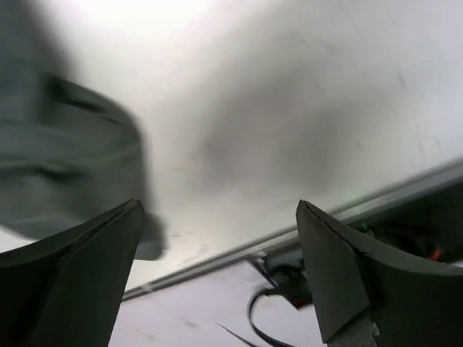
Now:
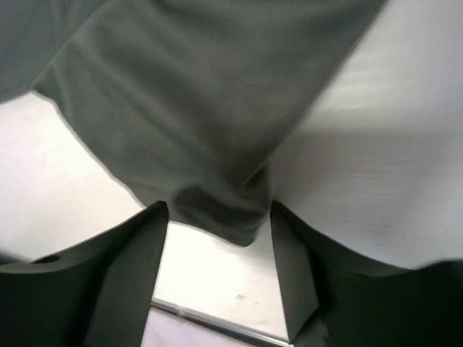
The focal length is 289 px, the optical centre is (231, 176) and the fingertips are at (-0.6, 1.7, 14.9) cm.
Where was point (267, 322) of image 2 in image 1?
[208, 246]
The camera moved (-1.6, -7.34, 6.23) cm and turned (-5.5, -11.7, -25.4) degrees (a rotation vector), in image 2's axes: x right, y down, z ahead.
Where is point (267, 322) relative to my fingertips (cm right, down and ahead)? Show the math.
Match in image 1: (208, 246)
Lens distortion: small
Corrected for the turn = (208, 246) rotated by (5.5, 11.7, 25.4) degrees = (244, 214)
Parallax in y = 214 − 322 = -108 px
Pixels from centre = 214 − 176 = 38 px
Depth = (focal length × move down − pixels from centre × move ahead) / parallax = (289 × (-7.34) − 38 × 6.23) / (-108) = (-2121.26 − 236.74) / (-108) = -2358 / (-108) = 21.8 cm
Right of the camera ≈ 2.8 cm
Down from the camera ≈ 11.1 cm
From the fingertips = (right, down, depth) − fingertips = (2.8, 11.1, 21.8) − (-0.6, 1.7, 14.9) = (3.4, 9.4, 6.9) cm
Would the fingertips close on that exact spot? no
